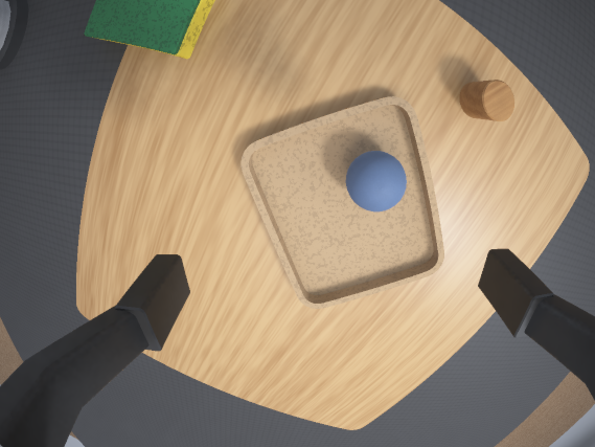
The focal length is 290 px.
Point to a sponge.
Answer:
[153,13]

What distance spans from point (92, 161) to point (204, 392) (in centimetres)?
29.8

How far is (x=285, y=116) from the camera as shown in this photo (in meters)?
0.191

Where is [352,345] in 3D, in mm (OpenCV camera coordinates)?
(55, 122, 267)

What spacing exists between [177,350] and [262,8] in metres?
0.336

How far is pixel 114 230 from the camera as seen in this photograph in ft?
0.765

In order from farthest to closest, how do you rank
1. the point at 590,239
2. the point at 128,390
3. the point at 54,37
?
the point at 128,390, the point at 590,239, the point at 54,37

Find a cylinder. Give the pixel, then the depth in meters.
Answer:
(487,99), 0.145 meters

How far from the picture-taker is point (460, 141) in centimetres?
18.9

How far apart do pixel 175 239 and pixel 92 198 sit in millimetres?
94

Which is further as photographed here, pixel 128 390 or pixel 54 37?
pixel 128 390

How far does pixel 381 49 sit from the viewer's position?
0.554 ft

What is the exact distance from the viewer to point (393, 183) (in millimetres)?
163

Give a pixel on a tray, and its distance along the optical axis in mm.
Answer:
(322,210), 213 mm

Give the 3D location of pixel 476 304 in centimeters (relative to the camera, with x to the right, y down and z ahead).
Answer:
(17.8, 8.0, 24.3)

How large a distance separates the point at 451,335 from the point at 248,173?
25.6 centimetres

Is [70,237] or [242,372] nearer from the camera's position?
[70,237]

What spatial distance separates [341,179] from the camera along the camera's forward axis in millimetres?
203

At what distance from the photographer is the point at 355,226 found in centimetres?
21.6

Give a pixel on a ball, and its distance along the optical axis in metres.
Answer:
[375, 181], 0.163 metres

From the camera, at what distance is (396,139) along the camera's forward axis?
190 mm
